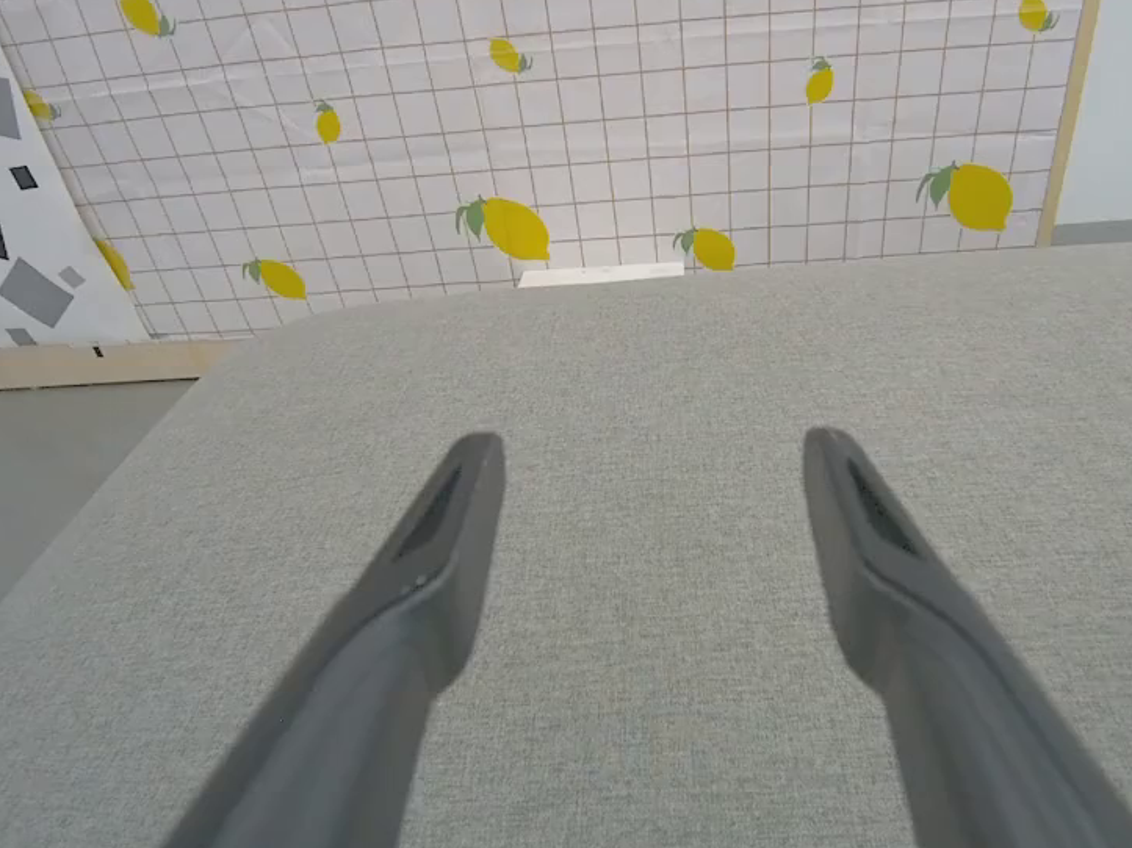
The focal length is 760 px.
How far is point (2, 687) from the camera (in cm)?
28.4
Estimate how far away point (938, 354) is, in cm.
37.1
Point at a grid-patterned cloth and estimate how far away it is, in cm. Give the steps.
Pixel: (656, 133)
Edges: (46, 128), (1078, 10)
Span in pixels = √((1078 − 46)² + (128 − 10)²) = 1039 px
Physical span ≈ 123.3 cm
Depth = focal length × physical span / span in pixels = 760 × 123.3 / 1039 = 90.2 cm
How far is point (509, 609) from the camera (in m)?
0.272
